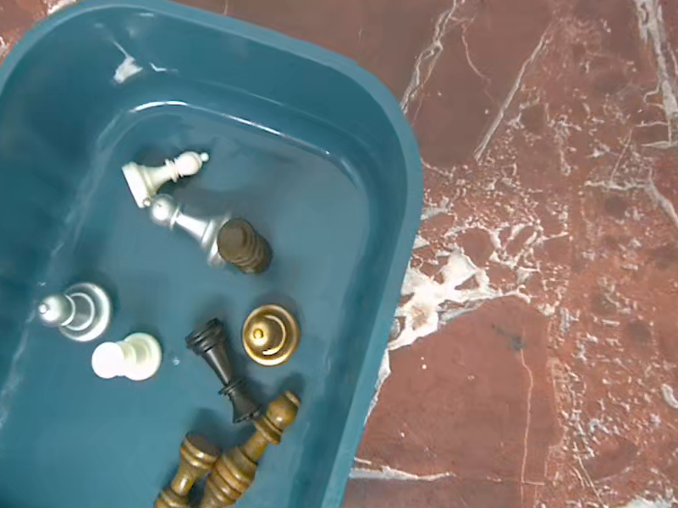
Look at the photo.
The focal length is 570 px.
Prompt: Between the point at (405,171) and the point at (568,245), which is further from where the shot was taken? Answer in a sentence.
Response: The more distant is the point at (568,245).

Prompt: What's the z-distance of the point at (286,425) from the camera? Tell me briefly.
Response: Depth: 24cm.

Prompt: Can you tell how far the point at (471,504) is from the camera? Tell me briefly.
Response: 25cm.

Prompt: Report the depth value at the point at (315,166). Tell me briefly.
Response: Depth: 26cm.

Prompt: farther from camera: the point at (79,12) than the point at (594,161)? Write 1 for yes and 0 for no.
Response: 0

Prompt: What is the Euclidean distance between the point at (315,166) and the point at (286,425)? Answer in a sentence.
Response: That's roughly 11cm.

